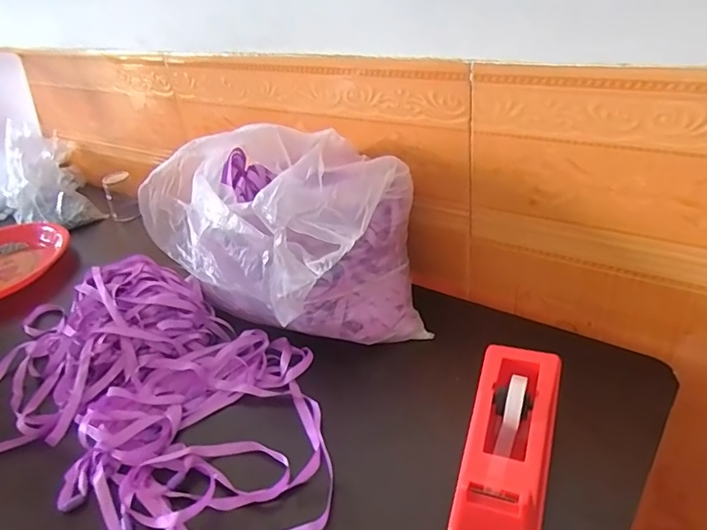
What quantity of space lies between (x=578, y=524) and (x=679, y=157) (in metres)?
0.30

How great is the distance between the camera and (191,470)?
1.531 feet

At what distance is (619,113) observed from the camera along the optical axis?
0.46m

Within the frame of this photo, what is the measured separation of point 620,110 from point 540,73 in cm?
7.4

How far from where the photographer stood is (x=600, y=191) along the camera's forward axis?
0.50 meters

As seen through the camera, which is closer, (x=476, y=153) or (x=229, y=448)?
(x=229, y=448)

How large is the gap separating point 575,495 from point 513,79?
354 millimetres

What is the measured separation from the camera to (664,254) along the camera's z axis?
0.50 m

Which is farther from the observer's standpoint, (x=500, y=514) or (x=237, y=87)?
(x=237, y=87)

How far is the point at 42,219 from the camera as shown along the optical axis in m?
0.97

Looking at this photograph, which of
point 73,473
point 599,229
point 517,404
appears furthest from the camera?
point 599,229

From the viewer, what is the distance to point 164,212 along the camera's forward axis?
0.60m

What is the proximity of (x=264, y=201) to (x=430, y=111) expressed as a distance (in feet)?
0.66

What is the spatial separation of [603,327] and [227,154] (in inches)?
17.50

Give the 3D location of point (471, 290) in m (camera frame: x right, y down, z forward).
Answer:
(0.140, 0.030, 0.653)

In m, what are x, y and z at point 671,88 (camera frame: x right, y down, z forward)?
(0.244, -0.136, 0.432)

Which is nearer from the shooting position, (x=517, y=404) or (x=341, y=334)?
(x=517, y=404)

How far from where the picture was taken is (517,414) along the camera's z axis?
15.82 inches

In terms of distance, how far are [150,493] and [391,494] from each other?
0.666 feet

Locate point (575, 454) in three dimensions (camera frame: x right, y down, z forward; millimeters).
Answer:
(179, 153, 442)

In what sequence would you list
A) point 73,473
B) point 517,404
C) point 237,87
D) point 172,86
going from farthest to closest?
point 172,86, point 237,87, point 73,473, point 517,404

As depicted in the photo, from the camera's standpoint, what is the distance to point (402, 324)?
0.58 m

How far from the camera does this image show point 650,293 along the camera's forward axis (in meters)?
0.53
